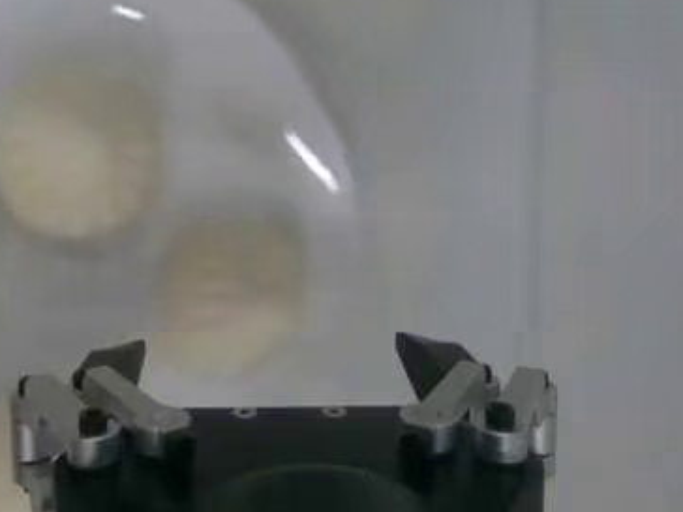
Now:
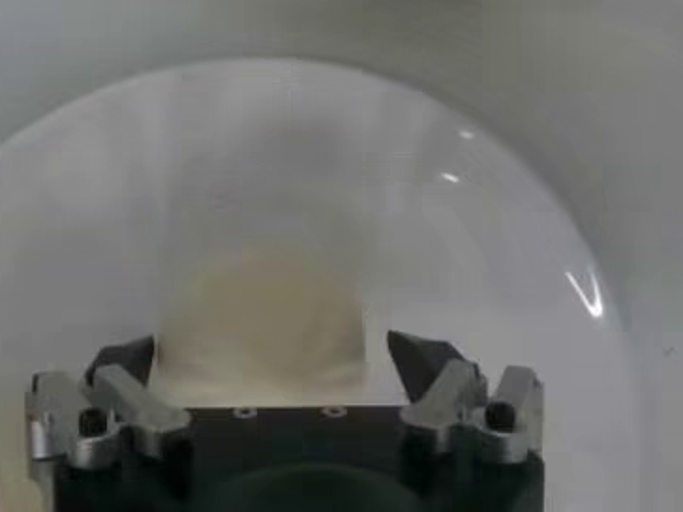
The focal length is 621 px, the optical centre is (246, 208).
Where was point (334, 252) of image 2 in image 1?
[136, 93]
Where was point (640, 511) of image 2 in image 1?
[373, 323]
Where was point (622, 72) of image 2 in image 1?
out of view
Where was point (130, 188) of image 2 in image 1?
out of view
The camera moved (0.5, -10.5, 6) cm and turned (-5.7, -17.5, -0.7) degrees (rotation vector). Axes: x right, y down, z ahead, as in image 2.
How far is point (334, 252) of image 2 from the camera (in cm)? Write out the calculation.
In image 1: (136, 93)
Lens distortion: small
With the camera's turn undone = (136, 93) rotated by (5.7, 17.5, 0.7) degrees = (329, 28)
Parallax in y = 28 - 252 = -224 px
Pixels from centre = 28 - 208 = -180 px
Depth = (focal length * move down - pixels from centre * move ahead) / parallax = (621 * (-10.5) - (-180) * 6) / (-224) = (-6520.5 - (-1080)) / (-224) = -5440.5 / (-224) = 24.3 cm
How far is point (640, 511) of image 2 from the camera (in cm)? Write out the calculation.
In image 1: (373, 323)
Lens distortion: small
With the camera's turn undone = (373, 323) rotated by (5.7, 17.5, 0.7) degrees = (586, 272)
Parallax in y = 272 - 511 = -239 px
Pixels from centre = 272 - 208 = 64 px
Depth = (focal length * move down - pixels from centre * move ahead) / parallax = (621 * (-10.5) - 64 * 6) / (-239) = (-6520.5 - 384) / (-239) = -6904.5 / (-239) = 28.9 cm
